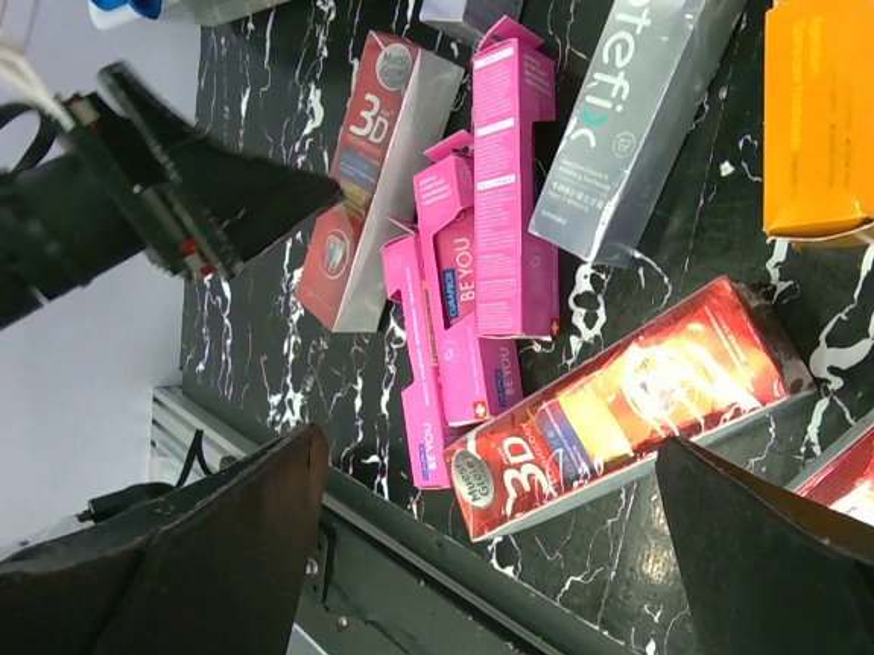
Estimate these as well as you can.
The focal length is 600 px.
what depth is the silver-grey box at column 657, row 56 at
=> 261 millimeters
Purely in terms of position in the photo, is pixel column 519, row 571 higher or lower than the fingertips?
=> Lower
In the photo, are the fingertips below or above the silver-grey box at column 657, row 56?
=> Below
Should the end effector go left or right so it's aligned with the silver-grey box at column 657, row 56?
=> Right
